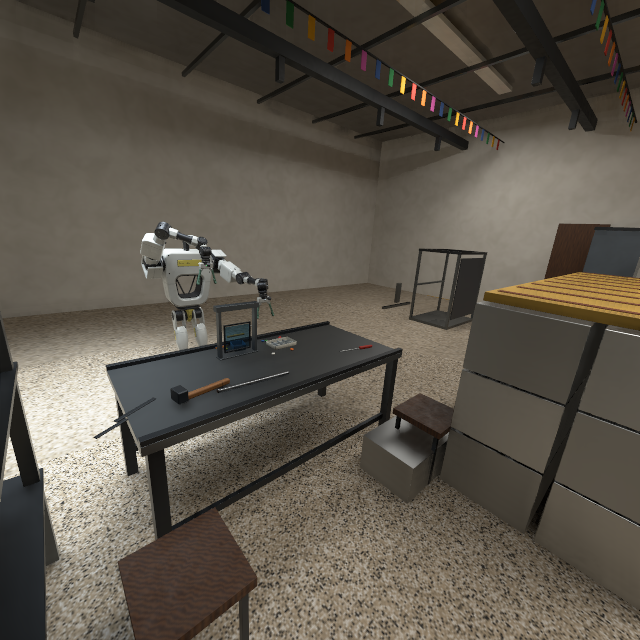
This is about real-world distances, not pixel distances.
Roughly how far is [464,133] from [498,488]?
9.36 m

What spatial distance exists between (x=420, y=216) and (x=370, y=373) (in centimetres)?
736.0

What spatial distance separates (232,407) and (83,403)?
7.855 ft

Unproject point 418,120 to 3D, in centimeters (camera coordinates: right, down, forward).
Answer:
(218.2, -442.0, 671.2)

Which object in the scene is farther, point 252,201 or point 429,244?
point 429,244

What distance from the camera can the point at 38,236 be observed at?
5.36 m

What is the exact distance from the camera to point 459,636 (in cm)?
142.5

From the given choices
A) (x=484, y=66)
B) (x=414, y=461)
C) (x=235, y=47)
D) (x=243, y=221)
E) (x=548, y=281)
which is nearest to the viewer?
(x=414, y=461)

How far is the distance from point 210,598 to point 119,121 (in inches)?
291.83

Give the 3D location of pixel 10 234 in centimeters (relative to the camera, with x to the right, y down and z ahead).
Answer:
(-523.8, -144.7, 512.7)

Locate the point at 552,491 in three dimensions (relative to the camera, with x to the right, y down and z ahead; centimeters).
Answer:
(137.1, 101.1, 178.7)

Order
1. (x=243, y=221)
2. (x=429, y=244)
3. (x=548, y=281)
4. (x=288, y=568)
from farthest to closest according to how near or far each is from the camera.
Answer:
(x=429, y=244), (x=243, y=221), (x=548, y=281), (x=288, y=568)

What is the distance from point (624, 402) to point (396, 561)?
57.71 inches

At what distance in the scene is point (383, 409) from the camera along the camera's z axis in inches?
108.25

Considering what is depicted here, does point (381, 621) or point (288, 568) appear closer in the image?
point (381, 621)

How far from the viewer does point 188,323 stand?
18.527ft

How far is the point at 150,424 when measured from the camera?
1486 mm

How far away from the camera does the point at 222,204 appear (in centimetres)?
733.0

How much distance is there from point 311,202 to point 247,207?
84.27 inches

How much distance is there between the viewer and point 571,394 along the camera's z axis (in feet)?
5.68

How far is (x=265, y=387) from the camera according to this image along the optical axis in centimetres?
189.8

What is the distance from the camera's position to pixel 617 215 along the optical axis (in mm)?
6384

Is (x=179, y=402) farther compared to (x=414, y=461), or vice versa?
(x=414, y=461)
